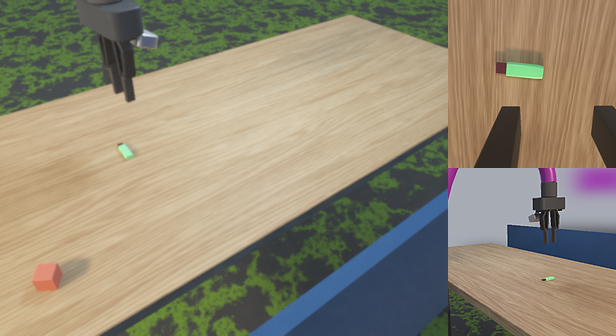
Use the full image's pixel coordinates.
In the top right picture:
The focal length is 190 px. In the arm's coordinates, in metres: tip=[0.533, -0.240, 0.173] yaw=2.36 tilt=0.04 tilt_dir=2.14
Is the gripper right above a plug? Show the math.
Plug: at (520, 70)
Spot straight below the gripper: (539, 58)
Error right in the image ≈ -0.022 m
Error up in the image ≈ -0.011 m
Image right, in the arm's axes = (cos(yaw), sin(yaw)) = (cos(2.36), sin(2.36)) = (-0.710, 0.704)
Image up, in the arm's axes = (-sin(yaw), cos(yaw)) = (-0.704, -0.710)
Move = error right × image right + error up × image up = -0.022 × (-0.710, 0.704) + (-0.011) × (-0.704, -0.710) = (0.023, -0.008) m
New position = tip + move = (0.533, -0.240) + (0.023, -0.008) = (0.556, -0.248) m
Distance to move = √(0.023² + (-0.008)²) = 0.024 m
Lined up (within 0.02 m)? 0.024 ≥ 0.02, so no
